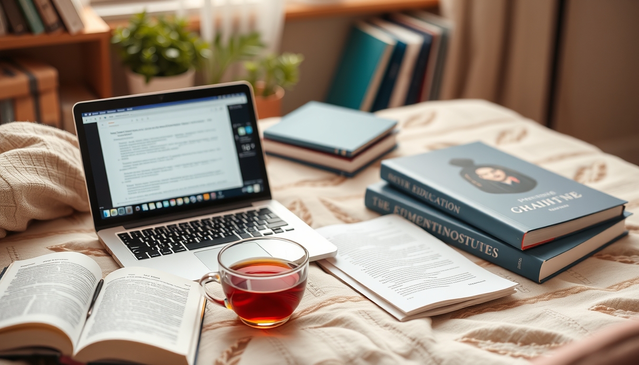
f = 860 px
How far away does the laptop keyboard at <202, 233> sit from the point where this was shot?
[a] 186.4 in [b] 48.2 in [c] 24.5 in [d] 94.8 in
b
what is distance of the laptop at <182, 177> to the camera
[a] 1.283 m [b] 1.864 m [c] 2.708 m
a
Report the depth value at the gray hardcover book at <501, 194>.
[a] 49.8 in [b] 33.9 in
a
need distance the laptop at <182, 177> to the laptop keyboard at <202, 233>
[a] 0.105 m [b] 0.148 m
a
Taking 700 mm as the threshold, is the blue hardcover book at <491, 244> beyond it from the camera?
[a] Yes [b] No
a
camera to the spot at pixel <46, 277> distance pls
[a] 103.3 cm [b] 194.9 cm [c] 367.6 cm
a
